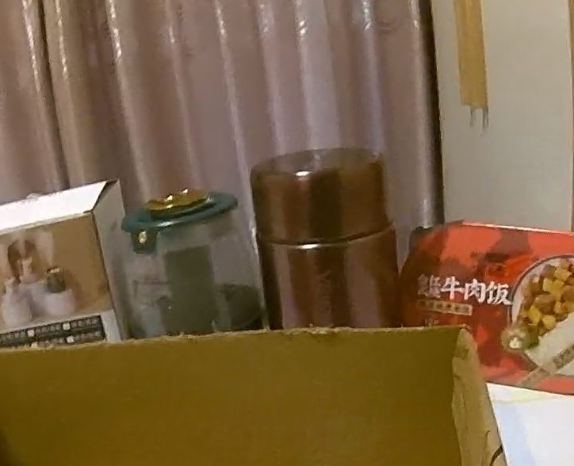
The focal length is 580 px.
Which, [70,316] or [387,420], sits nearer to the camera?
[387,420]

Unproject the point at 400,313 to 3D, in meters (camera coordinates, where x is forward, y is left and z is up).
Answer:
(0.482, -0.094, -0.066)

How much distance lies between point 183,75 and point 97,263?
2.968ft

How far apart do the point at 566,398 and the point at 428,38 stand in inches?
39.58

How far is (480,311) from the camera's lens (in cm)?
46.5

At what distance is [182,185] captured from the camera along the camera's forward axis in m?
1.362

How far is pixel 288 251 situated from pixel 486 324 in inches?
6.86

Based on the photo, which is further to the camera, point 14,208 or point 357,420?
point 14,208

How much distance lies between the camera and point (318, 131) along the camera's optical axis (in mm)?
1291

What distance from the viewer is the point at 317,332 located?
1.026ft

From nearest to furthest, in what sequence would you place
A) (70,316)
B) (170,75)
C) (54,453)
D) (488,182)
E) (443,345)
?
(443,345) < (54,453) < (70,316) < (488,182) < (170,75)

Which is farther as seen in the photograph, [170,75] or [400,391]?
[170,75]

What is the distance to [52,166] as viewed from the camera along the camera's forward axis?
1369 millimetres

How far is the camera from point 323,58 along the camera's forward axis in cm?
124.2

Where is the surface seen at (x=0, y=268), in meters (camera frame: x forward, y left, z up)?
(0.463, 0.243, -0.020)

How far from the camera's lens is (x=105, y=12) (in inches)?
50.51

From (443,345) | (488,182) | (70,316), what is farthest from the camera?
(488,182)

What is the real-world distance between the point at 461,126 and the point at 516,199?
358mm

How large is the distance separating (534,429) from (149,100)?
1.142 metres

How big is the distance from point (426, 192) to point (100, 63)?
82.6cm

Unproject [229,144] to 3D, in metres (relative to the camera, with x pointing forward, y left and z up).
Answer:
(1.330, 0.129, 0.203)

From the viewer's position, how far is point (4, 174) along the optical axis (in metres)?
1.382

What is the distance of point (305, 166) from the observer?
44.2 cm
